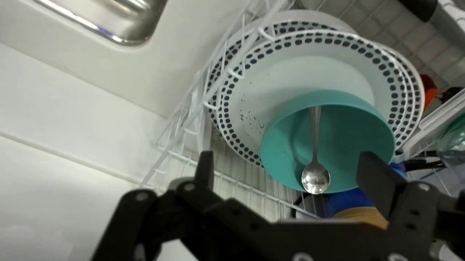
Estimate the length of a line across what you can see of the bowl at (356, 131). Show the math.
Physical size ~ 17.0 cm
Opposite edges: (275, 179), (371, 105)
Size in pixels = sqrt((371 - 275)**2 + (179 - 105)**2) = 121 px
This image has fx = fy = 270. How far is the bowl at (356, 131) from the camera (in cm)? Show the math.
Depth = focal length * physical size / size in pixels = 270 * 17.0 / 121 = 37.9 cm
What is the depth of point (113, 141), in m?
0.440
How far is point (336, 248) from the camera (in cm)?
8.4
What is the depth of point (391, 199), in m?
0.126
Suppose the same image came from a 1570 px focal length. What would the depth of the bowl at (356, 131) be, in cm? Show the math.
Depth = focal length * physical size / size in pixels = 1570 * 17.0 / 121 = 220.6 cm
